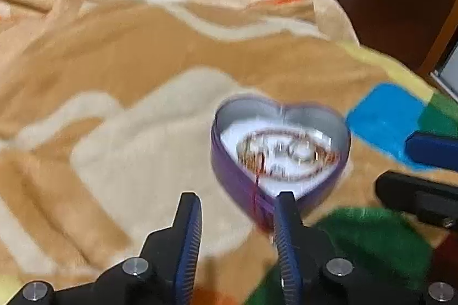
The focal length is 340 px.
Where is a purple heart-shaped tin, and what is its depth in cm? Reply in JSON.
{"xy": [236, 114], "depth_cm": 25.8}
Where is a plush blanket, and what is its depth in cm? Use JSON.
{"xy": [47, 97], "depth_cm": 25.6}
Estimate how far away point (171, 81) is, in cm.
28.7
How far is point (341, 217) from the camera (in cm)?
21.7
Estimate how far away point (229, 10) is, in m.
0.388
